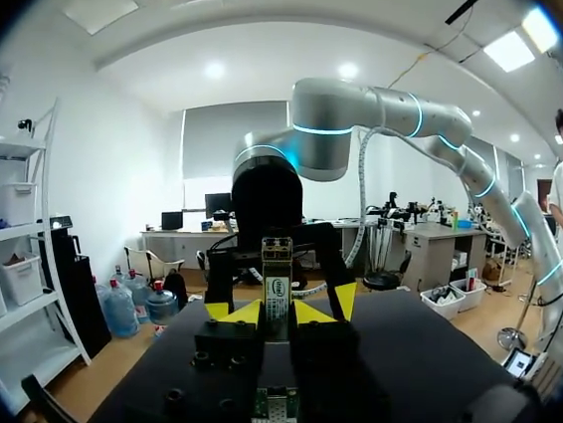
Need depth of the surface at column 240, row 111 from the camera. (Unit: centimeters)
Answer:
284.3
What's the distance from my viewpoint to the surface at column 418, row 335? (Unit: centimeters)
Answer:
32.3
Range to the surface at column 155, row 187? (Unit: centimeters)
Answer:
263.6
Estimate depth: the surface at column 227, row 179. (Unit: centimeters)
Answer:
289.5
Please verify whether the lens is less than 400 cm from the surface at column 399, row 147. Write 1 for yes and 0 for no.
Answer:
1
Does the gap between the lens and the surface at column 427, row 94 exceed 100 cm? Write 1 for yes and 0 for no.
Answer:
1
